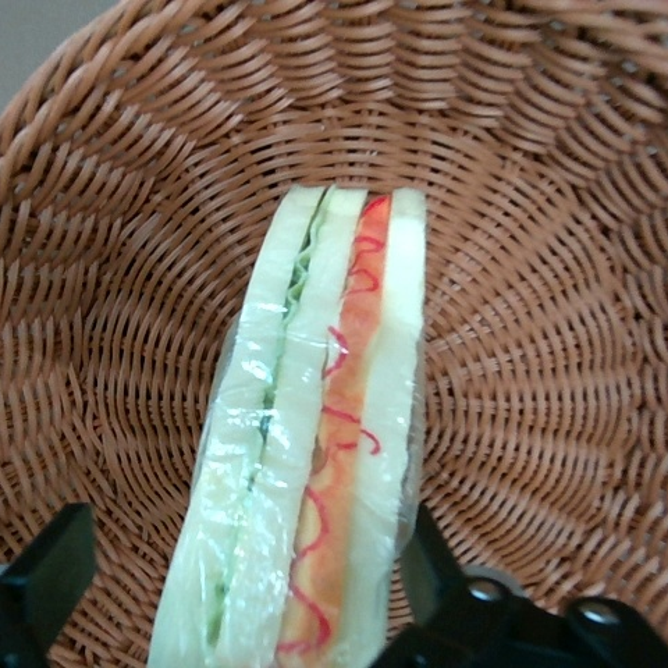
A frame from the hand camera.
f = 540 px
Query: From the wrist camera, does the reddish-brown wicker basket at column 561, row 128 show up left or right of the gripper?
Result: right
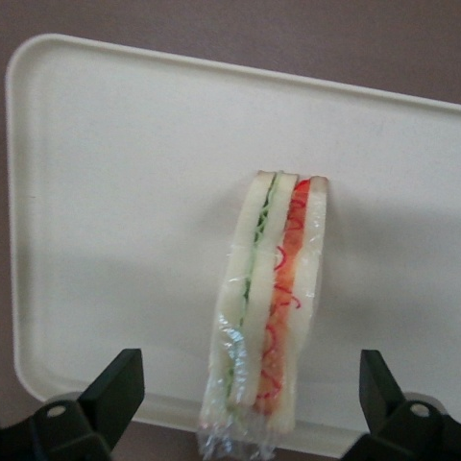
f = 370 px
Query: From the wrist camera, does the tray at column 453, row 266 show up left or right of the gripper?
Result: right
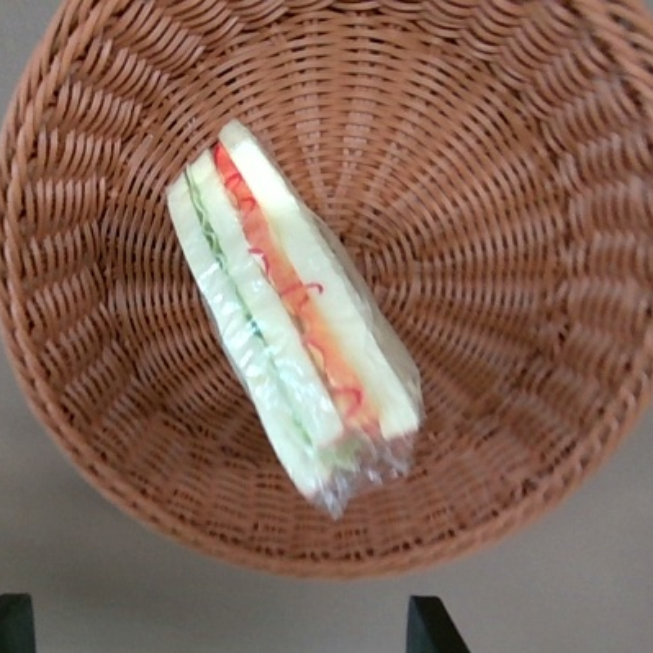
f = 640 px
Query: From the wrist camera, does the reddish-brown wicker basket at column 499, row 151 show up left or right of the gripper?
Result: right
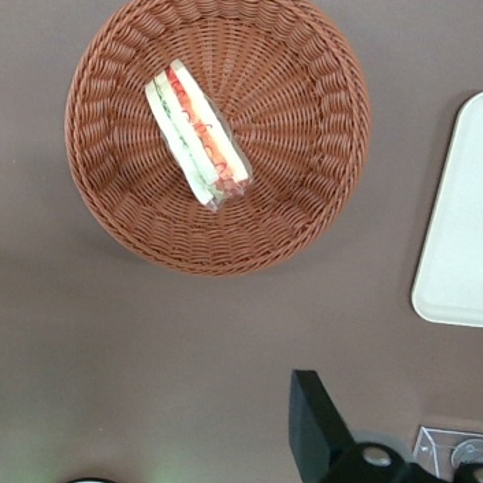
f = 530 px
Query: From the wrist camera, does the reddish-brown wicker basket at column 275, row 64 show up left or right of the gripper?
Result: right
